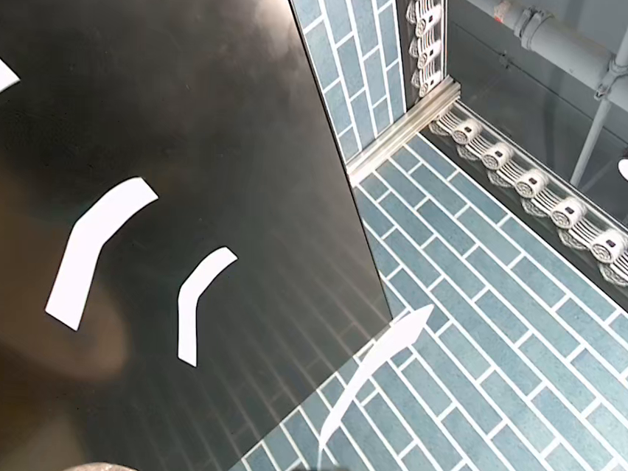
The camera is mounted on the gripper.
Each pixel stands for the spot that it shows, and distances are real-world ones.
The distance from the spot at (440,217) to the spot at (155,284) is 0.667 m.
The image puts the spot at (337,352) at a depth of 0.546 m.
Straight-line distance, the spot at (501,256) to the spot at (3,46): 0.791 m.
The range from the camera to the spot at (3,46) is 0.167 m.
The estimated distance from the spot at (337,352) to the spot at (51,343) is 0.325 m.
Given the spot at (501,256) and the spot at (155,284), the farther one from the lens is the spot at (501,256).
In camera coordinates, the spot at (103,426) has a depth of 0.360 m.
